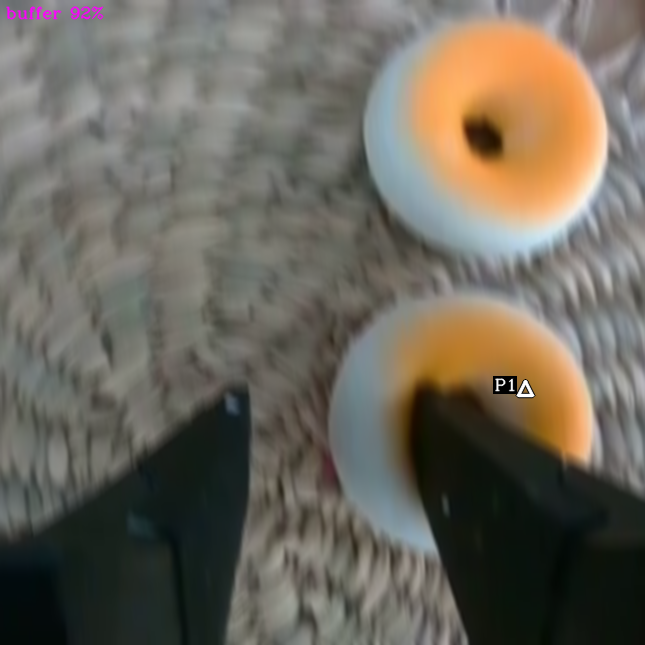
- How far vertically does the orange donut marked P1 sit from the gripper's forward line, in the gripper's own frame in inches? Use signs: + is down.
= -0.3
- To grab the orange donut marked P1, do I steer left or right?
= right
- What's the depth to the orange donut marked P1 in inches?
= 4.2
